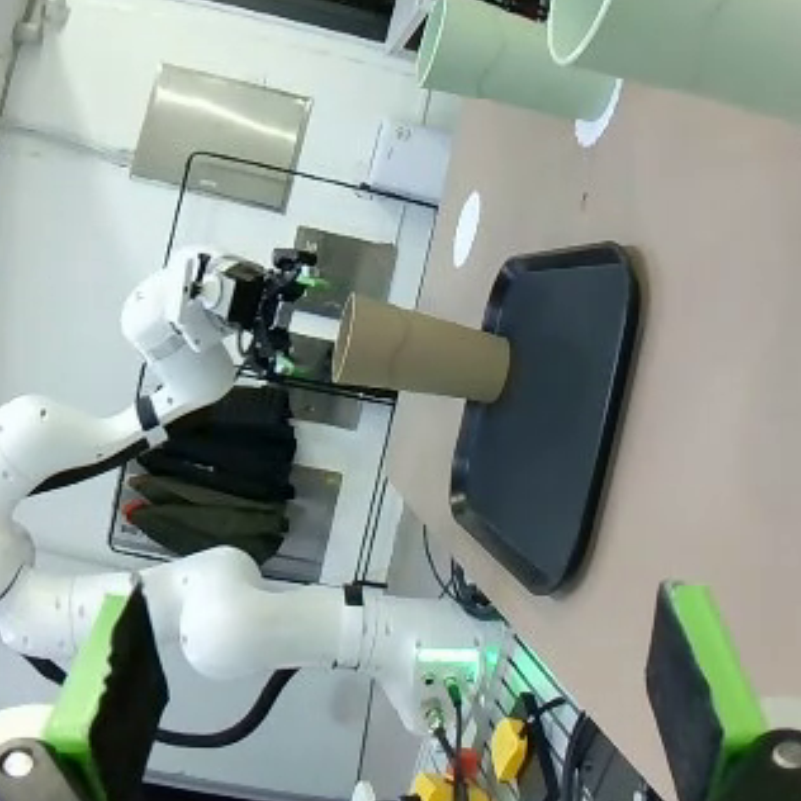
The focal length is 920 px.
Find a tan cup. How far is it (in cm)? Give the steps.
Pixel: (389, 348)
Edge pixels: (339, 337), (508, 371)
Size in the image = sqrt((508 - 339)**2 + (371 - 337)**2) = 172 px
Real size ~ 16.4 cm
Depth = focal length * real size / size in the image = 920 * 16.4 / 172 = 87.7 cm
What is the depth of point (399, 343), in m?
0.833
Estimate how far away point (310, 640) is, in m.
1.099
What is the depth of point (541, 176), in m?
0.890
